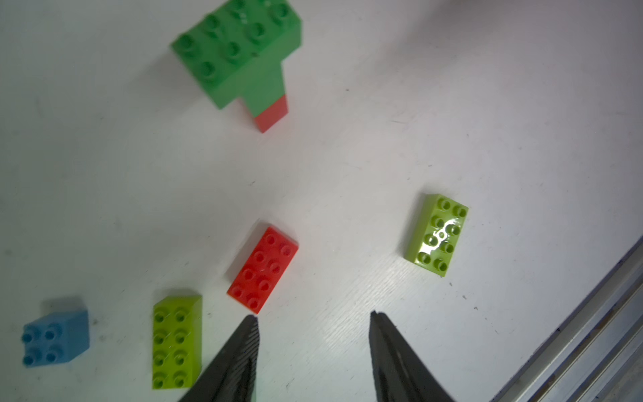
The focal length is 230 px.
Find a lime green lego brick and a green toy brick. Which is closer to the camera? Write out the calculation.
Lime green lego brick: at (177, 312), depth ≈ 18.1 cm
Green toy brick: at (264, 92), depth ≈ 15.4 cm
Depths: 15.4 < 18.1
Closer: green toy brick
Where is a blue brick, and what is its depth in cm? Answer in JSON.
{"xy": [54, 338], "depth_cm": 17.4}
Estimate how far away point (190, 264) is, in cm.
20.5
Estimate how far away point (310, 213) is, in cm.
21.5
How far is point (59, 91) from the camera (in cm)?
20.2
